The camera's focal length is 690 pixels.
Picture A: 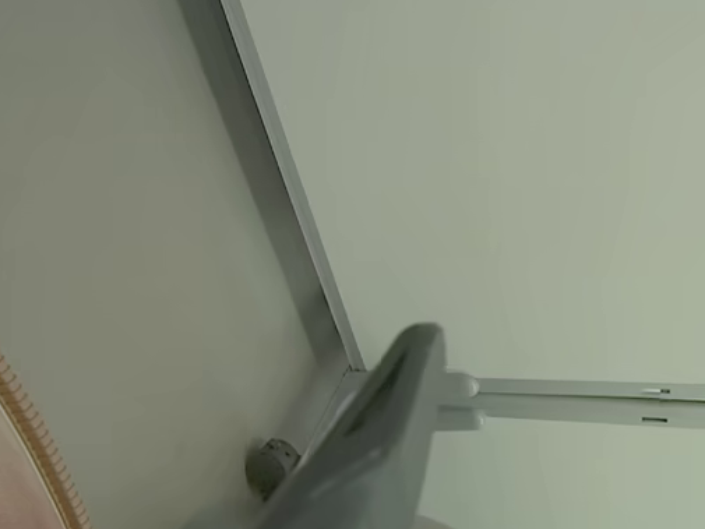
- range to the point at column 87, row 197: 67.3 centimetres.
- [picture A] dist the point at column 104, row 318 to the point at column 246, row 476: 28.3 centimetres.
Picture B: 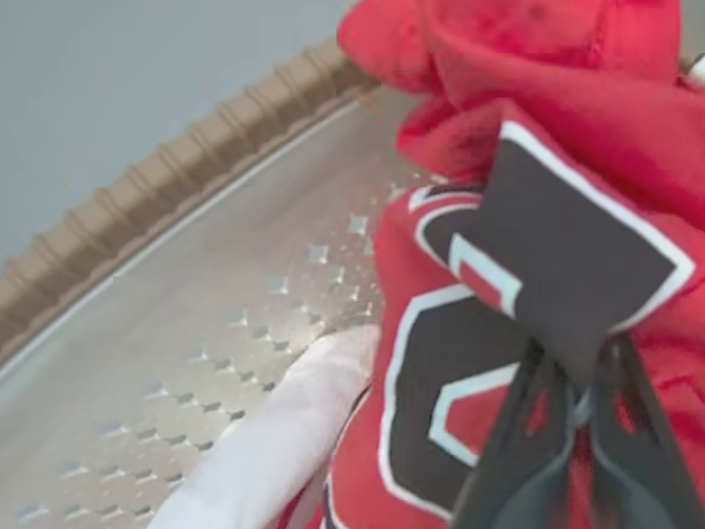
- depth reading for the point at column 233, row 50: 34.4 centimetres.
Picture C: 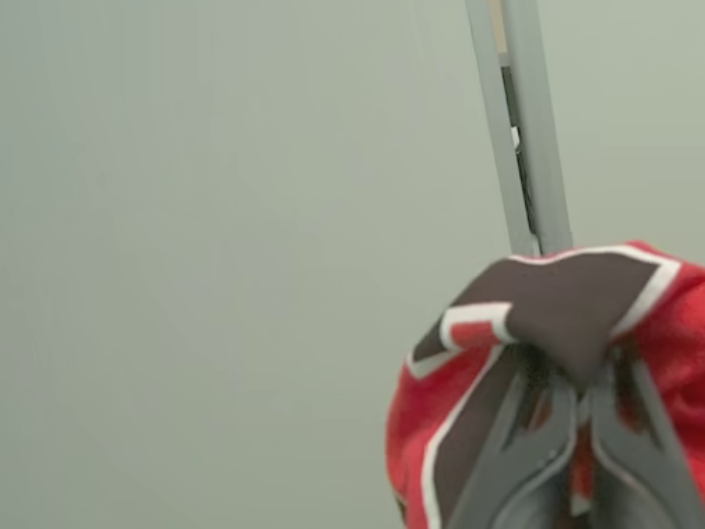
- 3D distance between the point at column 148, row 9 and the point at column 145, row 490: 38.0 centimetres.
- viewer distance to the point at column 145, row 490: 61.2 centimetres.
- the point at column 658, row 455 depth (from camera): 7.0 centimetres.
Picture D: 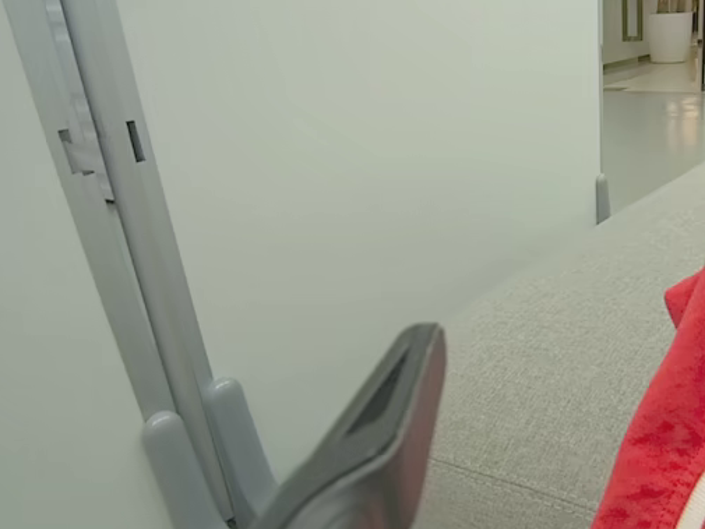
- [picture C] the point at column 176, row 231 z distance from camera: 61.6 centimetres.
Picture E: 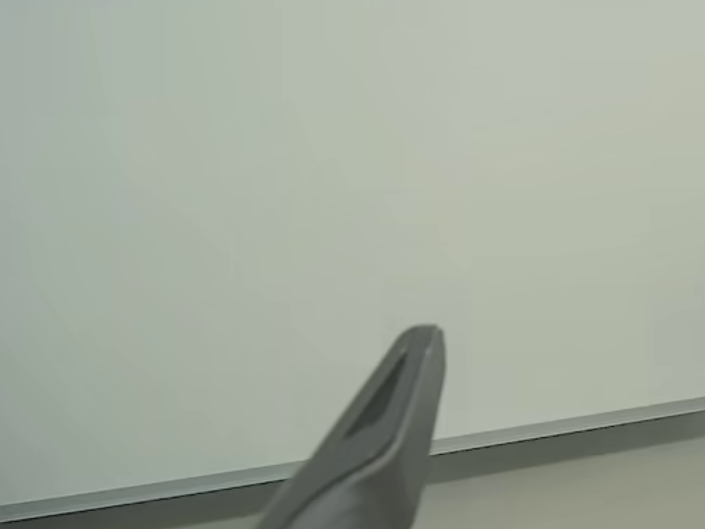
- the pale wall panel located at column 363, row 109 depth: 58.8 centimetres.
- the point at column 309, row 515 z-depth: 7.5 centimetres.
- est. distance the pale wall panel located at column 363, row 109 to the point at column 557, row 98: 16.4 centimetres.
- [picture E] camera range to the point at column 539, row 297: 65.9 centimetres.
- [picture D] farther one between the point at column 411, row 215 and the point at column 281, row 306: The point at column 411, row 215.
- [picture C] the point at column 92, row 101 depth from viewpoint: 59.0 centimetres.
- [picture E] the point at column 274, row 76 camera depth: 57.9 centimetres.
